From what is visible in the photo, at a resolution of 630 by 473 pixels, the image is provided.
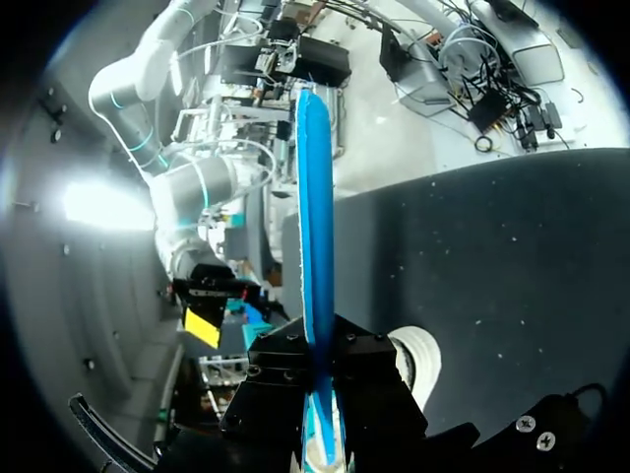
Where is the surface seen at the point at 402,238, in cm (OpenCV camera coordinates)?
(9.0, -0.6, 22.8)

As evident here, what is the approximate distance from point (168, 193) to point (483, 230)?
16.80 inches

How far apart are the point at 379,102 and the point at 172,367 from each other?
6.245 m

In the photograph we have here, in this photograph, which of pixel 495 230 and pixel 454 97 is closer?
pixel 495 230

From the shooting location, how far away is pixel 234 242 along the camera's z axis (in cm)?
213.9

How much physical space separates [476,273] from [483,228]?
0.039 meters

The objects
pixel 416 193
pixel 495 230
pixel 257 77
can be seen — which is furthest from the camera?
pixel 257 77

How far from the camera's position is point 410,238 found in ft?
0.707

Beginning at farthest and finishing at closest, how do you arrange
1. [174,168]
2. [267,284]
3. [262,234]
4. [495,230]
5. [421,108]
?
[267,284] > [262,234] > [421,108] > [174,168] > [495,230]

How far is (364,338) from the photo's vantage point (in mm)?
88

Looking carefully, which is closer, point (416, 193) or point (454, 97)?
point (416, 193)

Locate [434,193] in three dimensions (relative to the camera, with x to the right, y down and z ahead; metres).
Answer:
(0.110, -0.051, 0.183)

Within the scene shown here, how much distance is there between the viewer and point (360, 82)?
139.0 centimetres

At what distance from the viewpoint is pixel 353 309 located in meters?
0.323

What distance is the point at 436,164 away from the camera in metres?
0.813

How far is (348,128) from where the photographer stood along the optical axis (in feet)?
5.236

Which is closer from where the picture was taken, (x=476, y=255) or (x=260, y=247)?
(x=476, y=255)

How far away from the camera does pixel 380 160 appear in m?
1.273

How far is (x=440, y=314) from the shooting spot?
0.177 metres

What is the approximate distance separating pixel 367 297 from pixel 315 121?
261 mm

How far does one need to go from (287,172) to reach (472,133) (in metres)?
2.723

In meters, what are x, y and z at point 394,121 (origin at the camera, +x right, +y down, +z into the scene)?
(0.452, -0.791, 1.121)

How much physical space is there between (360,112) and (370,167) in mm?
528
